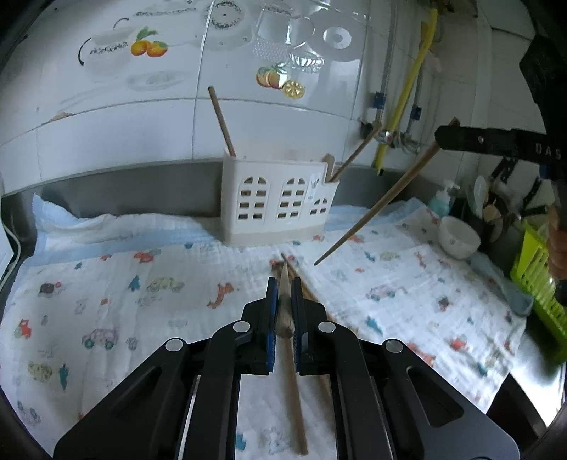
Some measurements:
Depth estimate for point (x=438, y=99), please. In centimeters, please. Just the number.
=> 45.9
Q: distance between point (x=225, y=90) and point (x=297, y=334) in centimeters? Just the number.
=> 36.7
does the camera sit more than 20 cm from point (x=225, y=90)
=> Yes
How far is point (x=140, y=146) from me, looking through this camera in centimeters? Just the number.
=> 28.6
